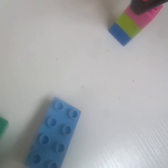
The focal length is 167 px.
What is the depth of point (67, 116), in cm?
16.4
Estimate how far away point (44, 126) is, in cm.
15.4
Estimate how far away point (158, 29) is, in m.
0.272
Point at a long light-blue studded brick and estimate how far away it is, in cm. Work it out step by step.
Pixel: (54, 138)
Edge pixels: (38, 131), (69, 144)
Apparent span = √((69 - 38)² + (144 - 131)²) = 34 px
Physical span ≈ 3.1 cm
Distance from the camera = focal length × physical span / apparent span = 167 × 3.1 / 34 = 15.2 cm
